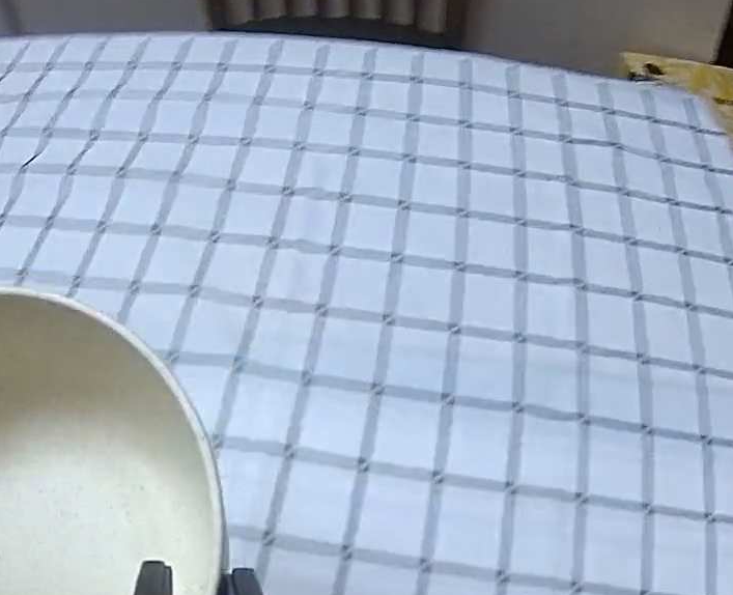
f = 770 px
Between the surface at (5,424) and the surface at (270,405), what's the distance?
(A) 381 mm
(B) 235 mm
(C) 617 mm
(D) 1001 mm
B

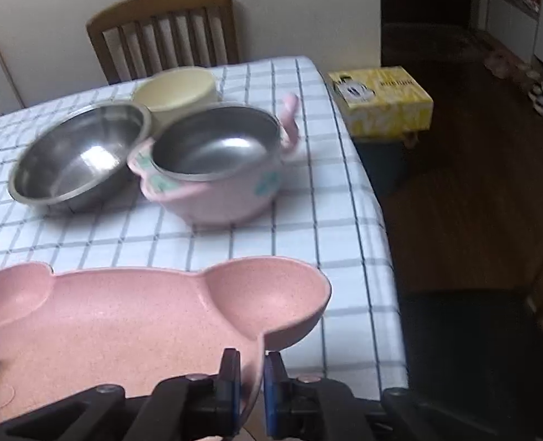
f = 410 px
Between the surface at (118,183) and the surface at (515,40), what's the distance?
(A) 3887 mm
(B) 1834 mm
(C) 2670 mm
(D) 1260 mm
C

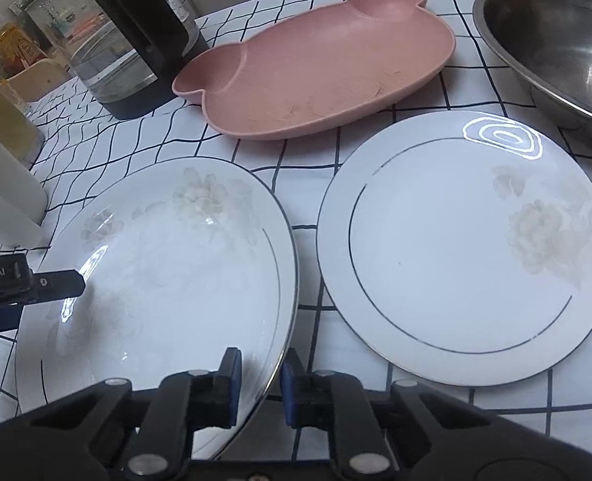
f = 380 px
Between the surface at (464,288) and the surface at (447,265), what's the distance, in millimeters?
15 mm

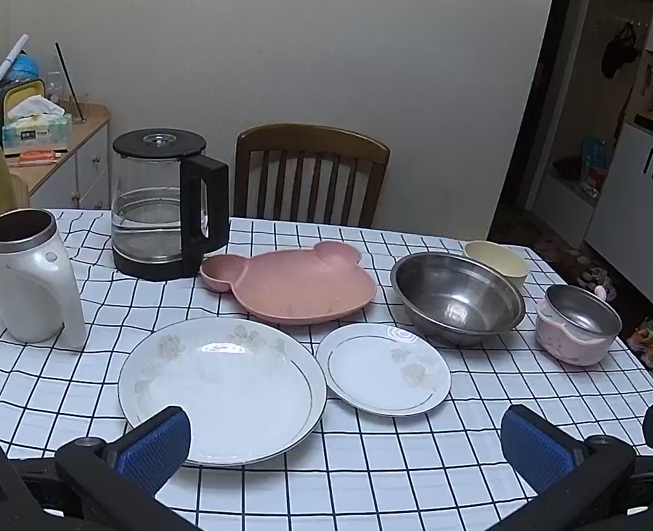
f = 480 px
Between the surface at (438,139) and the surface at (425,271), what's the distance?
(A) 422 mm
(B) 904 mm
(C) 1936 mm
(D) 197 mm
B

